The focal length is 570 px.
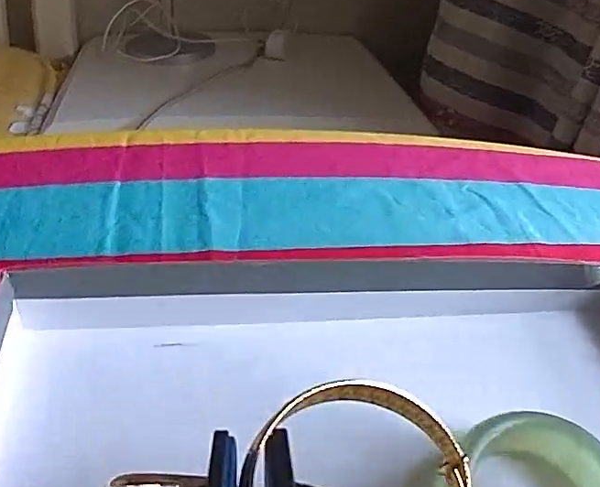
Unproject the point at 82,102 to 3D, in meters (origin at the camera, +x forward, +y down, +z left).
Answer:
(0.714, -0.198, 0.290)

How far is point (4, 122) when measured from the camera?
0.69 m

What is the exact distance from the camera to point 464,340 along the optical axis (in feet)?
0.77

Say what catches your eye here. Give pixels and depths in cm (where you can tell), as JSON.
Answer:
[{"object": "white nightstand", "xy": [245, 93], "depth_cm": 77.1}, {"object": "striped multicolour cloth", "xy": [254, 203], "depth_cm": 30.4}, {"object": "white tray", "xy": [107, 368], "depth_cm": 20.0}, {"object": "gold bangle", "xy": [368, 405]}]

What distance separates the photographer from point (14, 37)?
890 millimetres

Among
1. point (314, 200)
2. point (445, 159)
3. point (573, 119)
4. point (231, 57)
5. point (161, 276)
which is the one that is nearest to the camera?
point (161, 276)

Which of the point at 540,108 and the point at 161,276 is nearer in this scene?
the point at 161,276

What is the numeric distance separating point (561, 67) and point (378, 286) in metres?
0.65

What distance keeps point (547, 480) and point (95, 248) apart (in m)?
0.22

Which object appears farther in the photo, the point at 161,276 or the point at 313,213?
the point at 313,213

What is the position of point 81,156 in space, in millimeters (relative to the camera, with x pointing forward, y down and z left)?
(325, -56, 132)

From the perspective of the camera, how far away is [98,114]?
27.08 inches

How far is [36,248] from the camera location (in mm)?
256

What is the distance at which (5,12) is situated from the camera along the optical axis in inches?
33.65

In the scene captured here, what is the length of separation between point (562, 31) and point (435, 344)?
67.2cm

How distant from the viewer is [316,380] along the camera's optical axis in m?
0.21

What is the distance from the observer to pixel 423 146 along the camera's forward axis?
381 millimetres

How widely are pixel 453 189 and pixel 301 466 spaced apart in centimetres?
21.8
